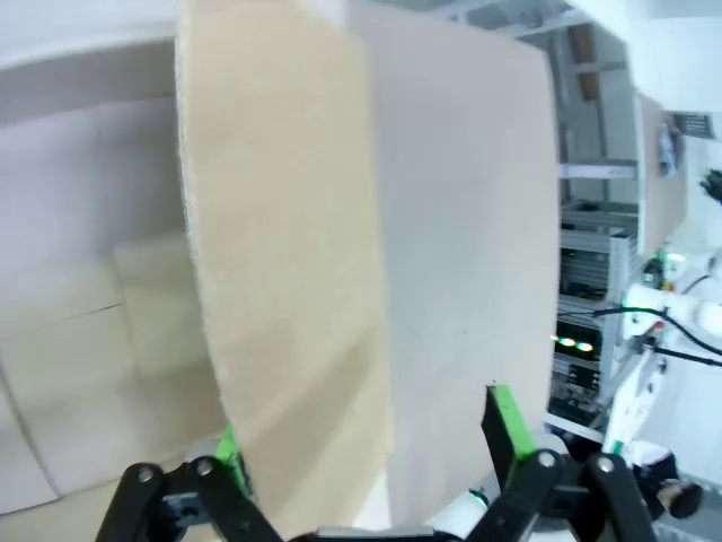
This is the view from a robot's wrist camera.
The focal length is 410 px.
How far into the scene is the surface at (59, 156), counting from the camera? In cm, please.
The surface at (59, 156) lies at roughly 18.4 centimeters from the camera.
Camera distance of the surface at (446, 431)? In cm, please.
The depth at the surface at (446, 431) is 45.1 centimeters.
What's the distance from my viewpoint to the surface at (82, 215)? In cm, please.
The camera sees the surface at (82, 215) at a depth of 20.0 centimeters.
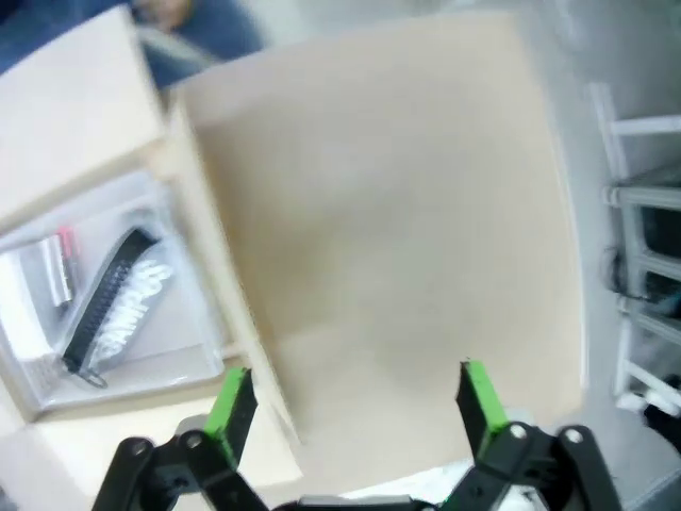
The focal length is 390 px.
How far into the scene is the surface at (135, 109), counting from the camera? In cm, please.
The surface at (135, 109) lies at roughly 27.7 centimeters from the camera.
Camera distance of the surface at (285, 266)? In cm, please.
The depth at the surface at (285, 266) is 42.9 centimeters.
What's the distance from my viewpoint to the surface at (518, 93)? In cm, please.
The camera sees the surface at (518, 93) at a depth of 40.9 centimeters.
